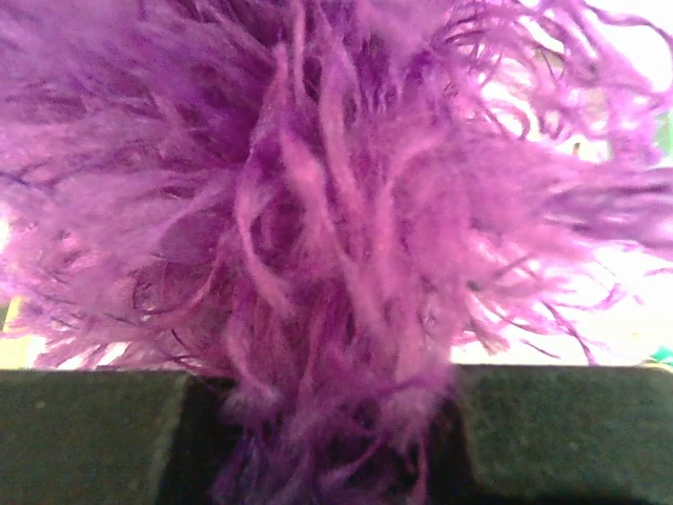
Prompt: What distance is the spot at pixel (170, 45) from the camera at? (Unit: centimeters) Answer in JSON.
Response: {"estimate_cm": 6.7}

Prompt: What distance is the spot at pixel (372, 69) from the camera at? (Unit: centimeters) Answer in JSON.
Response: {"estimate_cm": 6.5}

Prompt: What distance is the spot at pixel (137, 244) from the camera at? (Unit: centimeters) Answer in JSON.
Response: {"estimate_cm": 6.8}

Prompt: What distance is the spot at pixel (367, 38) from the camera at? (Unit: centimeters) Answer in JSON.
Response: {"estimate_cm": 6.5}

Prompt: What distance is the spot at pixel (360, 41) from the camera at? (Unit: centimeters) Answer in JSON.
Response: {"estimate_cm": 6.5}

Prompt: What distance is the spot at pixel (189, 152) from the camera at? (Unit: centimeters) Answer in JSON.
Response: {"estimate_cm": 6.9}

